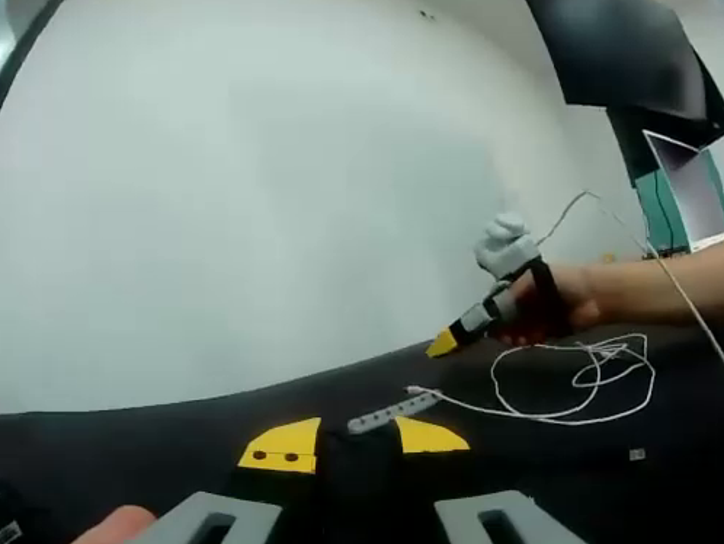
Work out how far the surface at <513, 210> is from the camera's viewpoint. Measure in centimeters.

Approximately 109.3 cm

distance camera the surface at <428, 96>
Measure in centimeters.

Approximately 95.2 cm

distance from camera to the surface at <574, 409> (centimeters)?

Approximately 21.2 cm

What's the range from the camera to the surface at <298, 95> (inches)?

Approximately 27.4 in

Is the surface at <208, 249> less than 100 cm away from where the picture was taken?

Yes

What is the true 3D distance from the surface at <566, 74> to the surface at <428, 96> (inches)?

Approximately 25.1 in

